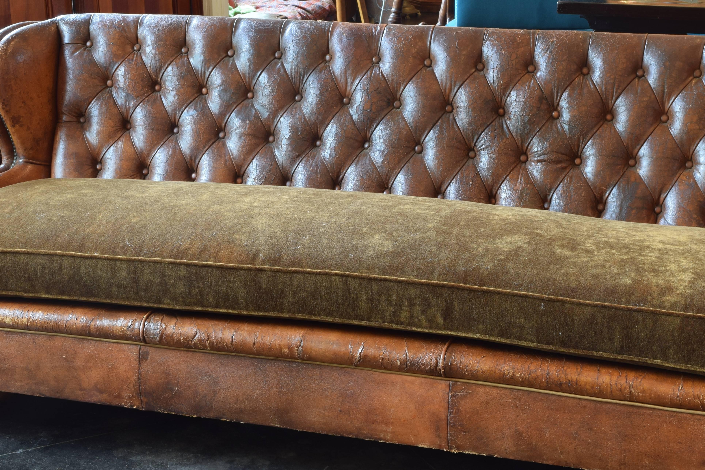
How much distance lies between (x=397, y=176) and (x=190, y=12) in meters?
2.49

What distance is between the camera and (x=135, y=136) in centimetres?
236

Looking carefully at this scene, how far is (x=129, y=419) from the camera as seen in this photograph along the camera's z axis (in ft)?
6.90

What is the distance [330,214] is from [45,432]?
0.76 m

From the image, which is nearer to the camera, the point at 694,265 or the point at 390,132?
the point at 694,265

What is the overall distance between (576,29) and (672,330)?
5.51 feet

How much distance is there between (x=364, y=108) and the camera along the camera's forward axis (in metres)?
2.22

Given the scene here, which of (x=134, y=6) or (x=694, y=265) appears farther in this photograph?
(x=134, y=6)

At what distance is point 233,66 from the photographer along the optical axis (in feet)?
7.60

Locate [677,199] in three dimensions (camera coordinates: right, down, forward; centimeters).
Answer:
(67, -7, 201)

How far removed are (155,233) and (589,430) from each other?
87 centimetres

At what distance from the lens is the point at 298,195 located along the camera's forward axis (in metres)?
2.04

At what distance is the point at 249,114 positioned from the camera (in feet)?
7.54

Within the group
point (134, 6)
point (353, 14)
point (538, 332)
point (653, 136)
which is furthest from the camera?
point (353, 14)

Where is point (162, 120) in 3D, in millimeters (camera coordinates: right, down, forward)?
(-454, -274, 2351)

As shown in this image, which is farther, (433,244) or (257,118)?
(257,118)

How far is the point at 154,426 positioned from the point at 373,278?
668 millimetres

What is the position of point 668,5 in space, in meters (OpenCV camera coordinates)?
(0.69, -0.50, 2.11)

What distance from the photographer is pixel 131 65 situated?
237cm

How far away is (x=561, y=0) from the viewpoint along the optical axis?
2.20 meters

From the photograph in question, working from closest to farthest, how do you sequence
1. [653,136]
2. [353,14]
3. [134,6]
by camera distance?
[653,136], [134,6], [353,14]

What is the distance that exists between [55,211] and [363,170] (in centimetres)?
67

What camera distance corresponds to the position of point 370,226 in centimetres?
183
